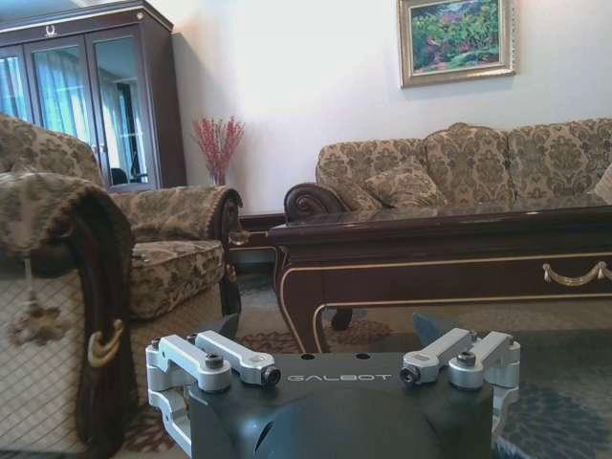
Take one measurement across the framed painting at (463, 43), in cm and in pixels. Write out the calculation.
Real size ≈ 78.9 cm
Endpoints: (400, 43), (513, 43)
Size in pixels = 513 - 400 = 113 px
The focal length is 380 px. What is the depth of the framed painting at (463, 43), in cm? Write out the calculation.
Distance from the camera = focal length · real size / size in pixels = 380 · 78.9 / 113 = 265.3 cm
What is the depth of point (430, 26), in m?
2.715
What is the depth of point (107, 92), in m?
2.777
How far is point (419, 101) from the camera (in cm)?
279.1
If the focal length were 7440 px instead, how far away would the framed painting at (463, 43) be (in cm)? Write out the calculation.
Distance from the camera = focal length · real size / size in pixels = 7440 · 78.9 / 113 = 5194.8 cm
